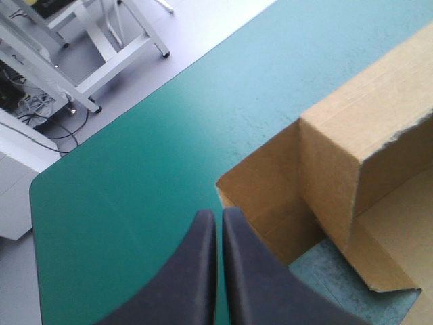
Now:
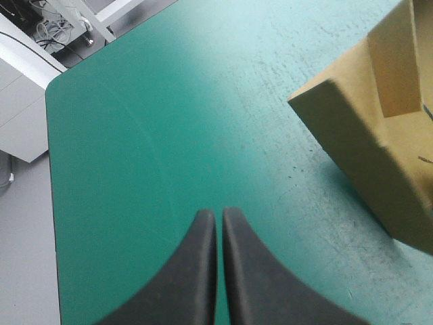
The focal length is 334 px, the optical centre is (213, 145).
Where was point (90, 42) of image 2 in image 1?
[73, 111]
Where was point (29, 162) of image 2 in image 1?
[15, 240]
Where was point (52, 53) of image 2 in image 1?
[35, 127]
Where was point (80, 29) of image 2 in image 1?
[61, 101]
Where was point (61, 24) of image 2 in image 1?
[42, 98]
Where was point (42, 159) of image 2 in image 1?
[27, 237]
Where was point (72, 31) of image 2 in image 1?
[54, 104]
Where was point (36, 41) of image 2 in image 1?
[19, 117]
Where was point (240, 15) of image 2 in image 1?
[212, 106]
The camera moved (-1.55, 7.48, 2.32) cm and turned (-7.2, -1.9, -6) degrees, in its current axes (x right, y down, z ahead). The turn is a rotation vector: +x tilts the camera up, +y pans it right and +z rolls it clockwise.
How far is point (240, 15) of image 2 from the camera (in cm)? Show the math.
In image 1: (212, 106)
Lens distortion: small
Corrected for the turn = (212, 106) rotated by (7.2, 1.9, 6) degrees = (230, 63)
Shift in y = 63 - 15 = 48 px
Pixels from centre = 63 - 145 = -82 px
Depth = (focal length · move down - pixels from centre · move ahead) / shift = (334 · 7.48 - (-82) · 2.32) / 48 = (2498.32 - (-190.24)) / 48 = 2688.56 / 48 = 56.0 cm
